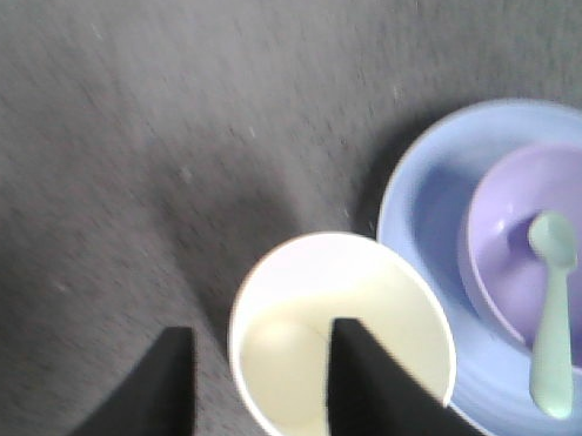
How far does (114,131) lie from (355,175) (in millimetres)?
168

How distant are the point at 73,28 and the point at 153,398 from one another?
385mm

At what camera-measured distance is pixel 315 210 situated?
383mm

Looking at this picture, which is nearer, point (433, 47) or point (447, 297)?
point (447, 297)

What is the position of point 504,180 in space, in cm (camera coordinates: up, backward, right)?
(2.3, -36.1, 12.9)

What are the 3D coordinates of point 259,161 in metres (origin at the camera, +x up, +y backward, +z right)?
(0.039, -0.396, -0.022)

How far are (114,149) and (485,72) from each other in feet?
0.924

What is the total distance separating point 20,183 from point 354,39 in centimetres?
26.3

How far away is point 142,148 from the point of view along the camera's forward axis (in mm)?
390

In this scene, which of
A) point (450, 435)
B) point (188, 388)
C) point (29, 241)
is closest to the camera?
point (450, 435)

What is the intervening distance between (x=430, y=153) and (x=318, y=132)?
8.1 cm

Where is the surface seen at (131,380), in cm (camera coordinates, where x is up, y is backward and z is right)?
(-2.6, -9.2, -2.6)

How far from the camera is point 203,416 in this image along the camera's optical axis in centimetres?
33.9

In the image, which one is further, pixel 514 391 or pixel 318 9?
pixel 318 9

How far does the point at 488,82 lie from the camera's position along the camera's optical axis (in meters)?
0.448

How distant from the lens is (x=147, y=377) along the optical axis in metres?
0.100

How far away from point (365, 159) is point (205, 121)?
0.375 feet

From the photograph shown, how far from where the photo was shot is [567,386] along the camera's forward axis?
291 mm

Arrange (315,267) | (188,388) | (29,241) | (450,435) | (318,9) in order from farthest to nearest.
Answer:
(318,9)
(29,241)
(315,267)
(188,388)
(450,435)

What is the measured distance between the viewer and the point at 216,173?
38.9 cm

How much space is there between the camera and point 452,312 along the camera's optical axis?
0.365 metres

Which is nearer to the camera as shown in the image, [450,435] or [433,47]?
[450,435]

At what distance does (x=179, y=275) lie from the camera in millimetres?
363
